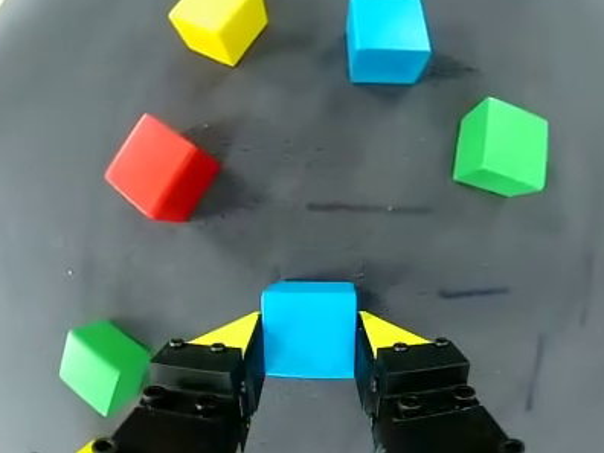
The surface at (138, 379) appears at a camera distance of 12.6 cm.
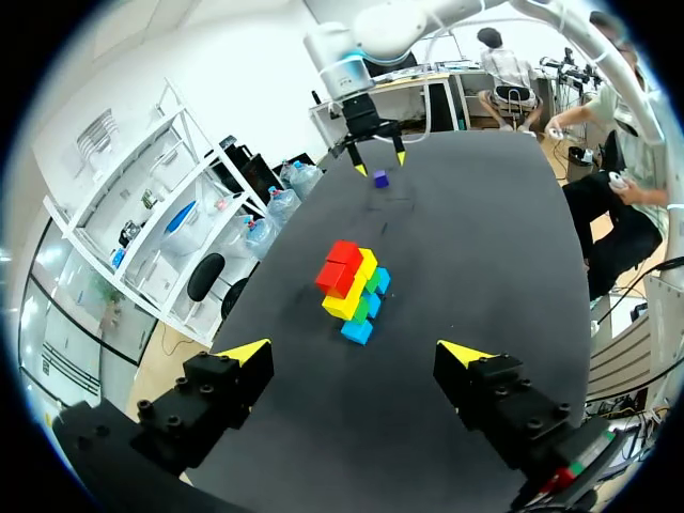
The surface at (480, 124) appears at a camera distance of 193.8 cm.
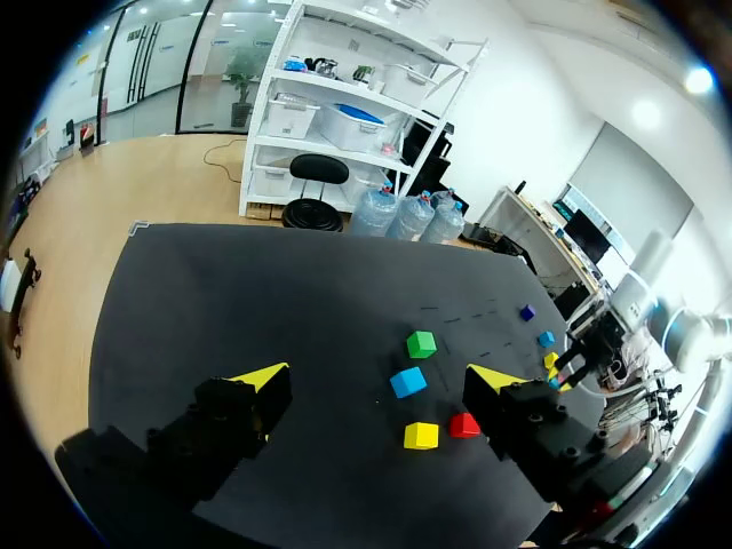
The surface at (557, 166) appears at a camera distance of 231.0 cm.
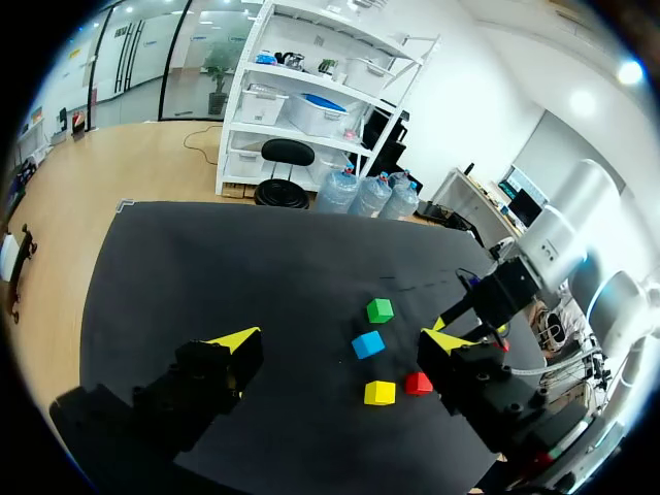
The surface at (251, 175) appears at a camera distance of 144.4 cm.
